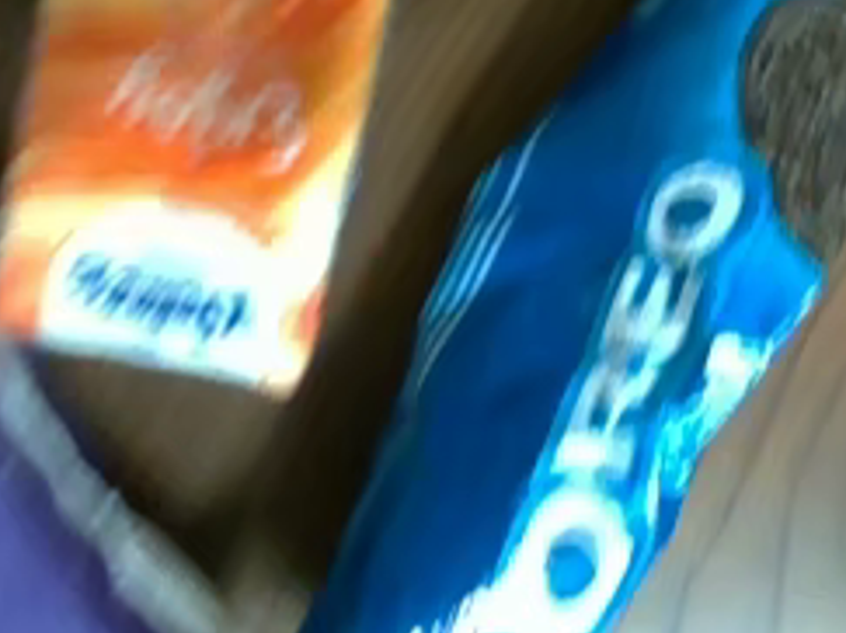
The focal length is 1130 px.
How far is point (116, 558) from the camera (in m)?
0.166
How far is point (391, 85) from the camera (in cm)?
20.2
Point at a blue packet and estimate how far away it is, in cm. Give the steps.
Location: (628, 286)
Opposite edges: (494, 167), (773, 350)
Span in the image = sqrt((773 - 494)^2 + (350 - 167)^2) = 334 px
Actual span ≈ 5.4 cm
Distance from the camera = focal length * actual span / span in the image = 1130 * 5.4 / 334 = 18.3 cm
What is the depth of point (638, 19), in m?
0.186
